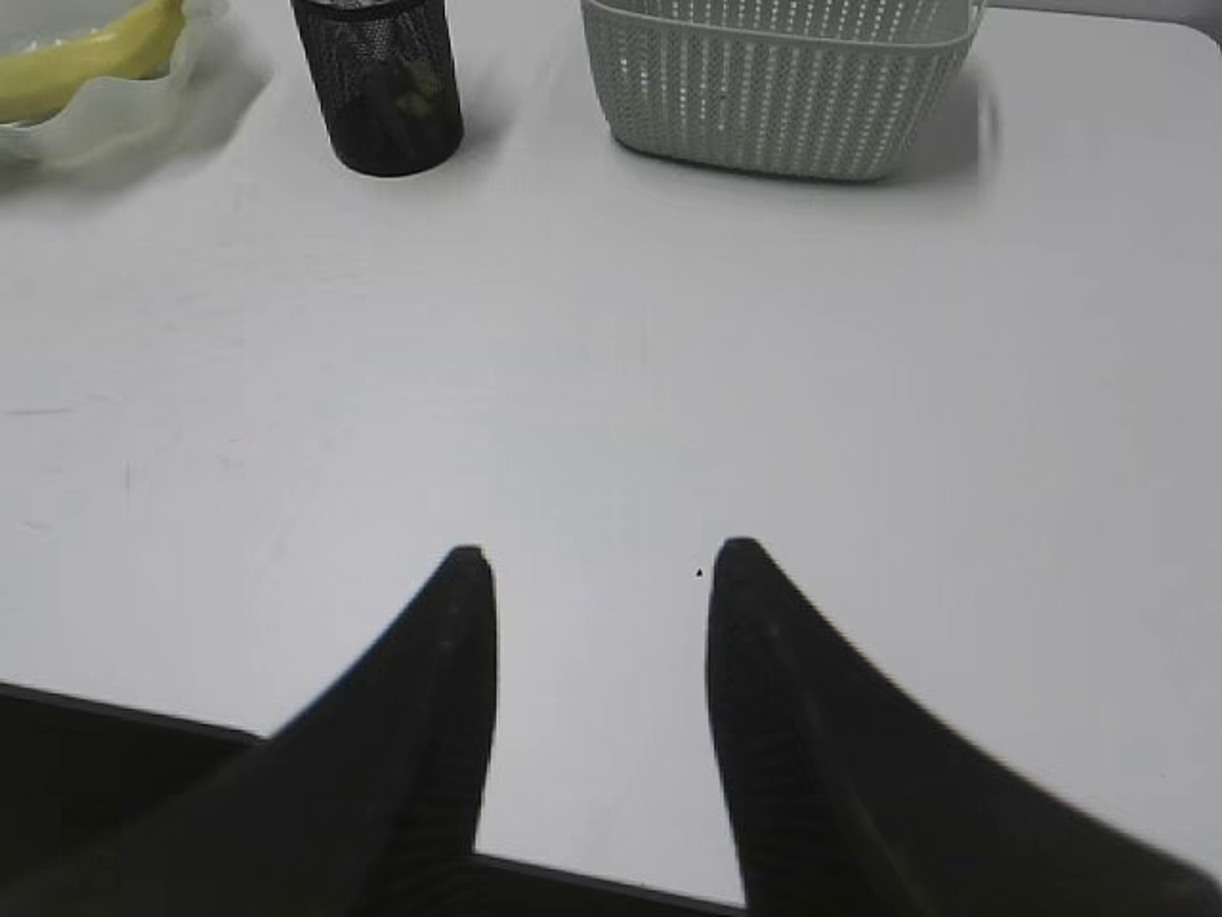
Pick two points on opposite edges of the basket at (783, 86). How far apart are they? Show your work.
Real size ≈ 17.0 cm
Edge pixels: (596, 89), (944, 89)
Apparent size = 944 − 596 = 348 px
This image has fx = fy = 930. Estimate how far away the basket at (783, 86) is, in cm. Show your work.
Distance from the camera = focal length × real size / apparent size = 930 × 17.0 / 348 = 45.4 cm
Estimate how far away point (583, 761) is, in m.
0.32
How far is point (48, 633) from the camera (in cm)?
34.7
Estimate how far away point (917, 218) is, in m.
0.48
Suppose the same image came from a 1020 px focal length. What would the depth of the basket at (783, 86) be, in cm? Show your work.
Distance from the camera = focal length × real size / apparent size = 1020 × 17.0 / 348 = 49.8 cm
